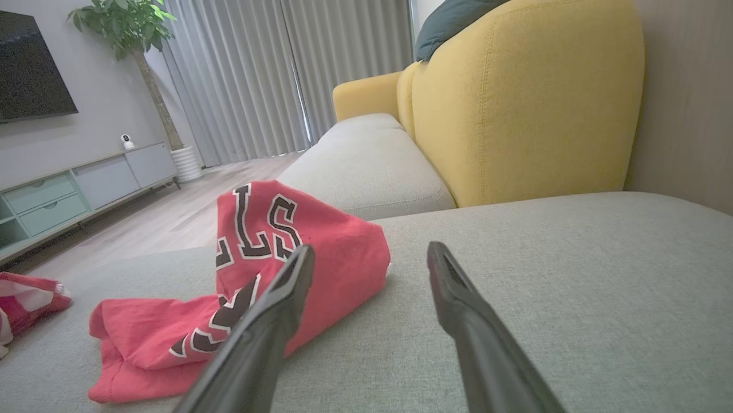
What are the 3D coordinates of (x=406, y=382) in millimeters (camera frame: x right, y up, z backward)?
(28, -107, -197)

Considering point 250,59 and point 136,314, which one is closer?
point 136,314

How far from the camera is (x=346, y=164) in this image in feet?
2.828

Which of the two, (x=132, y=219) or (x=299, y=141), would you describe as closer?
(x=132, y=219)

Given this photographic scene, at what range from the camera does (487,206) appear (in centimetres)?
45.2

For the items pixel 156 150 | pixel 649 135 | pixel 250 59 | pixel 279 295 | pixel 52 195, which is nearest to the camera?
pixel 279 295

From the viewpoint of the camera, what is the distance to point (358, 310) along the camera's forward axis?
0.864 ft

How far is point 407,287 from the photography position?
0.279 m

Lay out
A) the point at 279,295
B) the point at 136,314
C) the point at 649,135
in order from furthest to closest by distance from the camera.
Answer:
1. the point at 649,135
2. the point at 136,314
3. the point at 279,295

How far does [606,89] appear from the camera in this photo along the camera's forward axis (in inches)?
17.93

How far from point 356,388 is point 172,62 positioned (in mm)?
4537

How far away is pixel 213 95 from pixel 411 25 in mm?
2555

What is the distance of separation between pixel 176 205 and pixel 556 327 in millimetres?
2785

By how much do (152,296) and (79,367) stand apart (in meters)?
0.104

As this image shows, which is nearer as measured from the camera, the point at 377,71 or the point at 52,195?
the point at 52,195

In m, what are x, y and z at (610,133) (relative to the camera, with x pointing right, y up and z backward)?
(0.432, 0.171, -0.486)

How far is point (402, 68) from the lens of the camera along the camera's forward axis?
10.961 ft

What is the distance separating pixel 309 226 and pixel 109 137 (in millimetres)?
3394

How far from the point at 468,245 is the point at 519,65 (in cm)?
34.1

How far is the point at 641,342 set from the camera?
0.625 feet

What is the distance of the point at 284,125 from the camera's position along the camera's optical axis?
367.5 cm

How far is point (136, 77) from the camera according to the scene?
2.868 metres

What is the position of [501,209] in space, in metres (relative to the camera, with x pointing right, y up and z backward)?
(0.200, 0.030, -0.418)
